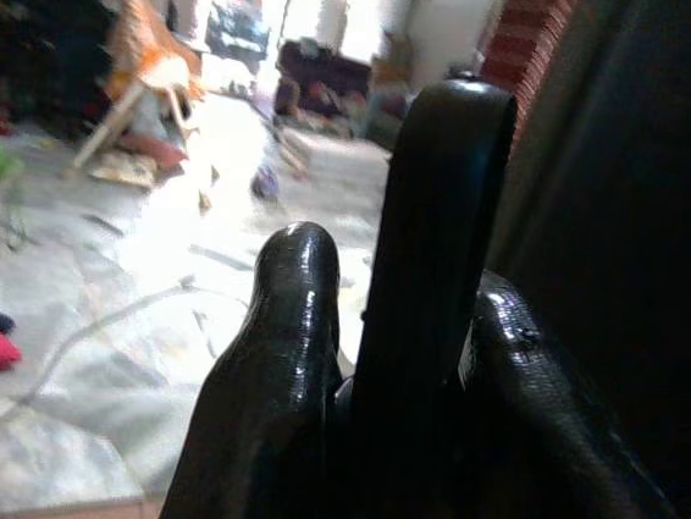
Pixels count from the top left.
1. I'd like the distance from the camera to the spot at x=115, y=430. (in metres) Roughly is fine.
approximately 1.15 m
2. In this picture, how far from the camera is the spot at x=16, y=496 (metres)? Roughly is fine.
approximately 0.96 m
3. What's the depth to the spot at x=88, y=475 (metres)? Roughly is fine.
approximately 1.04 m
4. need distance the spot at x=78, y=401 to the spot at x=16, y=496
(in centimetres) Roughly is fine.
approximately 26 cm
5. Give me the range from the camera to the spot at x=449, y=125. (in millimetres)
approximately 61 mm
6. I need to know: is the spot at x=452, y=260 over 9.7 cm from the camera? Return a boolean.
false
